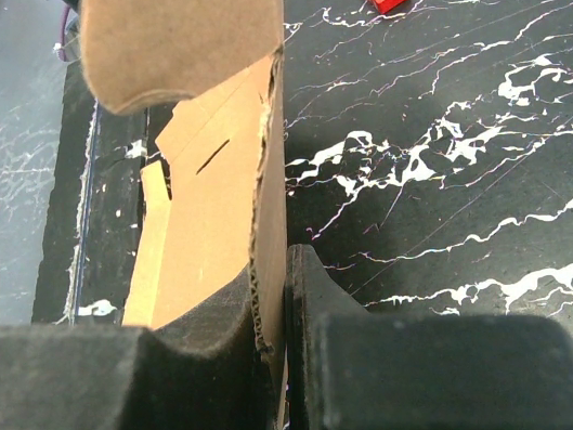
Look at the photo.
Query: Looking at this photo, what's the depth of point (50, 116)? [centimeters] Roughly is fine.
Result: 52 centimeters.
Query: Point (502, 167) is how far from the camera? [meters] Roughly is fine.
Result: 0.27 meters.
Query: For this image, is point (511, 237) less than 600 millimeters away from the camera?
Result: Yes.
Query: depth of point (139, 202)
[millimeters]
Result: 403 millimeters.
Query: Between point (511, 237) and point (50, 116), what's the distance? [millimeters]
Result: 521 millimeters.
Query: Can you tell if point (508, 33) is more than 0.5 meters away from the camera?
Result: No.
